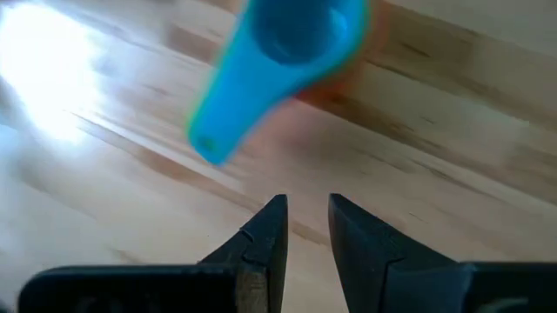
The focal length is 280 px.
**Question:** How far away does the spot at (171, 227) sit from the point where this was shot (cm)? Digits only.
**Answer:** 25.2

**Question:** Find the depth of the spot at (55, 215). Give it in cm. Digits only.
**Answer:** 27.9

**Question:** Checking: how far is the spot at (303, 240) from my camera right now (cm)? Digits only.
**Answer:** 22.8

